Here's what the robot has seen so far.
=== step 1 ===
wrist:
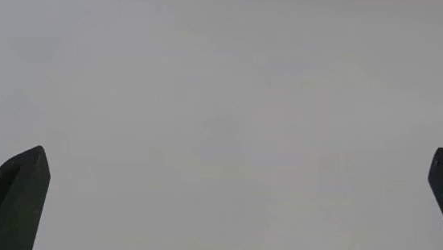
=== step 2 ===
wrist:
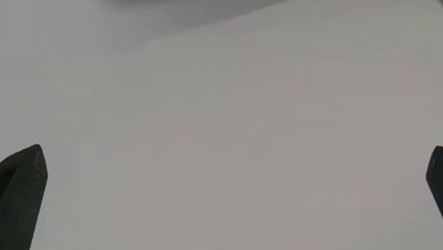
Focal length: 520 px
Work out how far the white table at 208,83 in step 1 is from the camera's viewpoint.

30.9 centimetres.

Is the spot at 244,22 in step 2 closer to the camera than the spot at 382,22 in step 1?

No.

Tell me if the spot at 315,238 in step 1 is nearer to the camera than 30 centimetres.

Yes.

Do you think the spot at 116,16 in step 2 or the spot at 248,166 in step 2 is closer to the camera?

The spot at 248,166 in step 2.

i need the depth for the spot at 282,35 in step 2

40.8 centimetres.

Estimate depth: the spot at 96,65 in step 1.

32.6 centimetres.

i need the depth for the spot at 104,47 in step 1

34.3 centimetres.

